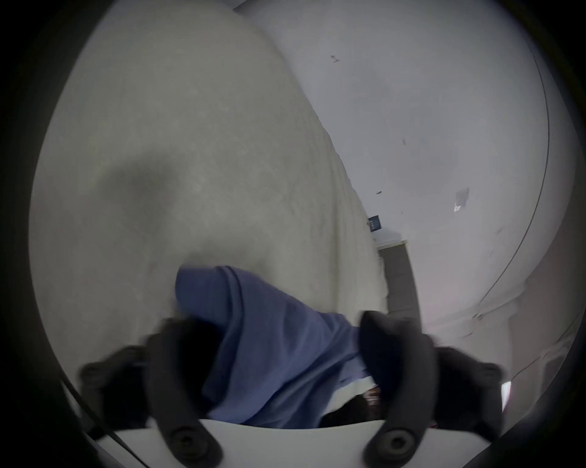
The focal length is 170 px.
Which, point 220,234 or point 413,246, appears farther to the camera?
point 413,246

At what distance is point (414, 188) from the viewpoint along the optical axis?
44.50 inches

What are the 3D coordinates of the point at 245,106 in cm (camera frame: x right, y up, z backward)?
(-6.2, 16.8, -18.2)

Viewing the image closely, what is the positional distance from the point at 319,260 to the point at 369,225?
4.468ft

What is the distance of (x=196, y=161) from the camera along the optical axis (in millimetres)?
111

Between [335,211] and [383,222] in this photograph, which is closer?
[335,211]

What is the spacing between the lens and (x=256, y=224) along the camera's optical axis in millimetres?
161

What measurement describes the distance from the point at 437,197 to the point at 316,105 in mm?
1219

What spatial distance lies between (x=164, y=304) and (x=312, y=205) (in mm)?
272

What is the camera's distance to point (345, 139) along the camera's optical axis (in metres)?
0.973

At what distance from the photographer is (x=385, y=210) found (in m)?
1.337

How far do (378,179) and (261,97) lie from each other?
3.803 ft

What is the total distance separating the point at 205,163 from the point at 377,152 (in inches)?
47.00

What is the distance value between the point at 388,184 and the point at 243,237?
4.346ft

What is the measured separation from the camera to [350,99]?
778 mm

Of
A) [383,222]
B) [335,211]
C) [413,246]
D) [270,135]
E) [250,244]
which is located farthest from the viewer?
[413,246]

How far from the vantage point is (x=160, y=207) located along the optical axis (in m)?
0.083

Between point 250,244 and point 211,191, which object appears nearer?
point 211,191

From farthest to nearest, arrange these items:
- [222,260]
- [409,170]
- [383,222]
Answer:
[383,222], [409,170], [222,260]

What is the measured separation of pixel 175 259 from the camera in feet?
0.286

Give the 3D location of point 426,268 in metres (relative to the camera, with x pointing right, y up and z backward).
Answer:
(1.764, -0.455, -1.823)

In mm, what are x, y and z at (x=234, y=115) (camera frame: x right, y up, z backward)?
(-67, 135, -159)

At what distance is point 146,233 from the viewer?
0.073m
